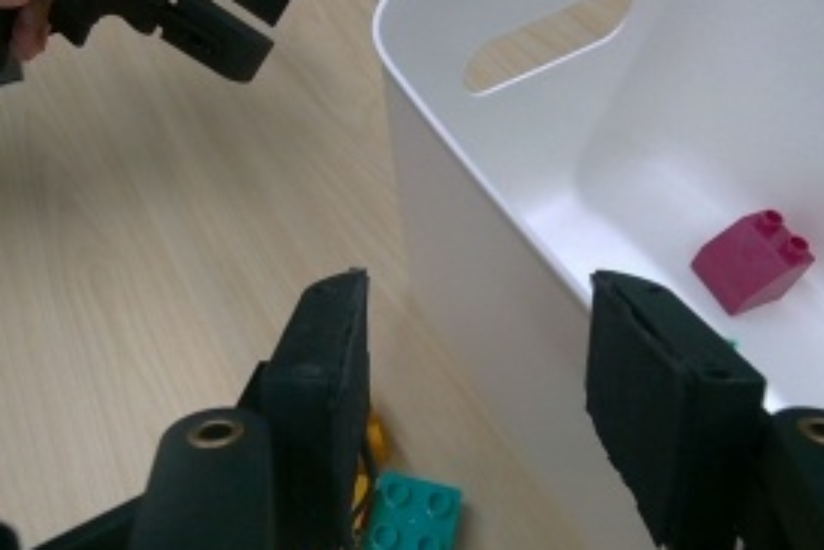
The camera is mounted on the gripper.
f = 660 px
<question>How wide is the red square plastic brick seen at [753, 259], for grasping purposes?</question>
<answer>That'd be about 39 millimetres.</answer>
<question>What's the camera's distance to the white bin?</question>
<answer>Roughly 260 millimetres.</answer>
